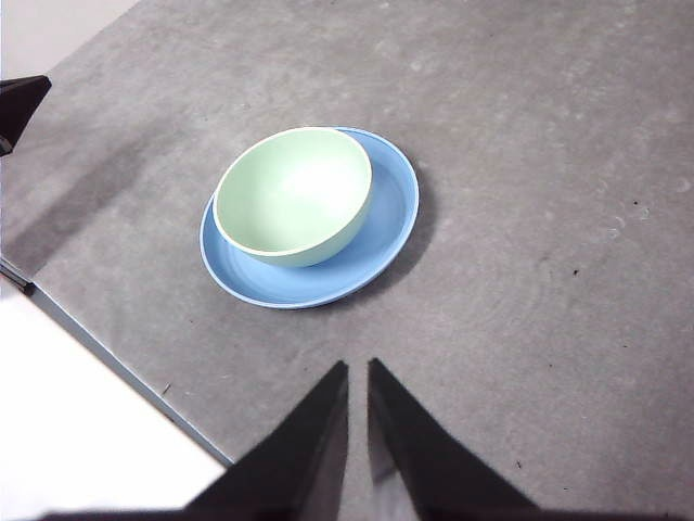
Q: Quick sanity check: the green bowl at (293,195) more than 0.21 m out from the camera? Answer yes or no.
A: Yes.
Q: the depth at the surface at (225,284)? Round it. Answer in a sentence.
A: The photo places the surface at (225,284) at a depth of 0.40 m.
Q: From this vantage point, how far off is the blue plate at (396,211)? Round it. Answer in a sentence.
A: The range from the camera to the blue plate at (396,211) is 0.43 m.
